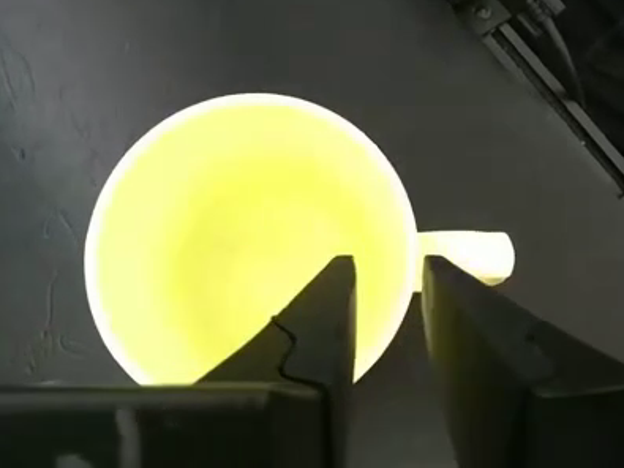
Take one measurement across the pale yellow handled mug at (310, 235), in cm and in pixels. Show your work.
Actual size ≈ 10.0 cm
Opposite edges: (86, 242), (438, 232)
Size in pixels = √((438 - 86)² + (242 - 232)²) = 352 px
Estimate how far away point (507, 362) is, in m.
0.064
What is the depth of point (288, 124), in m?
0.148
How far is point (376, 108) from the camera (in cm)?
24.3
